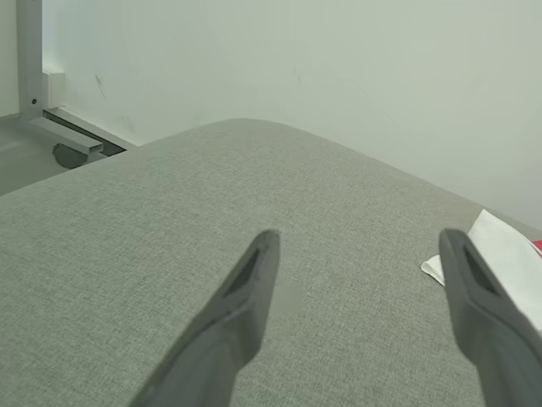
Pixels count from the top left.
> From the camera's point of view, is the surface at (x=339, y=262) more than 10cm away? Reply YES or NO.
YES
> Which of these two is further from the camera: the surface at (x=140, y=349), the surface at (x=222, y=167)?
surface at (x=222, y=167)
> Could you estimate how far the surface at (x=164, y=36) is from the camera? Measure in cm. Number only.
86.5
